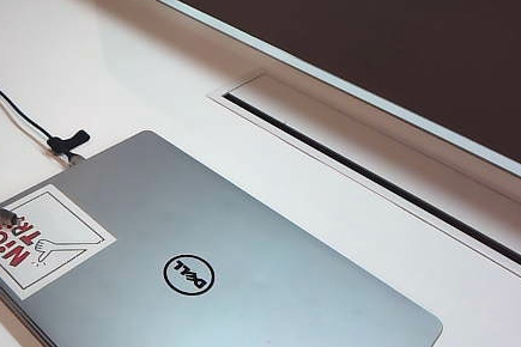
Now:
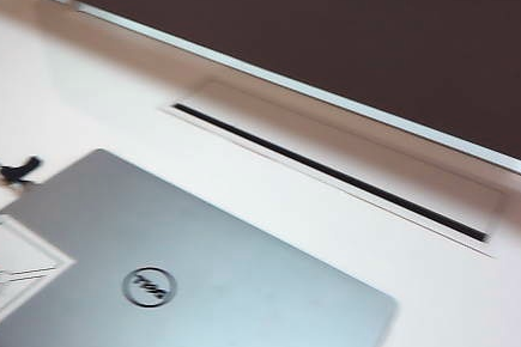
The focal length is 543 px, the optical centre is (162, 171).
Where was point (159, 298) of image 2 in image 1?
[198, 287]
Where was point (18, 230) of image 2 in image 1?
[63, 202]
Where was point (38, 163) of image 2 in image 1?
[87, 137]
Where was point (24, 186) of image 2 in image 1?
[72, 159]
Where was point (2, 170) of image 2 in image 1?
[52, 140]
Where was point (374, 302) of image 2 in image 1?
[416, 318]
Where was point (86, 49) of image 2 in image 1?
[141, 30]
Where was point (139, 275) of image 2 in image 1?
[180, 262]
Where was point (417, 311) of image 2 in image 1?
[458, 334]
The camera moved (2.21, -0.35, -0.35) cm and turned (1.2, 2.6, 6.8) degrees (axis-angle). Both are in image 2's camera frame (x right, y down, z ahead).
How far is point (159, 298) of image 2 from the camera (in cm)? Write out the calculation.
In image 1: (198, 287)
Lens distortion: small
Corrected for the turn = (198, 287) rotated by (-1.2, -2.6, -6.8) degrees = (188, 295)
Disparity in x = 188 - 159 = 29 px
Pixels from centre = 188 - 162 = 26 px
Depth = (focal length · move right - pixels from centre · move ahead) / disparity = (543 · 2.21 - 26 · (-0.35)) / 29 = (1200.03 - (-9.1)) / 29 = 1209.13 / 29 = 41.7 cm
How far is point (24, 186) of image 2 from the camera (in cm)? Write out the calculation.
In image 1: (72, 159)
Lens distortion: small
Corrected for the turn = (72, 159) rotated by (-1.2, -2.6, -6.8) degrees = (46, 183)
Disparity in x = 46 - 24 = 22 px
Pixels from centre = 46 - 162 = -116 px
Depth = (focal length · move right - pixels from centre · move ahead) / disparity = (543 · 2.21 - (-116) · (-0.35)) / 22 = (1200.03 - 40.6) / 22 = 1159.43 / 22 = 52.7 cm
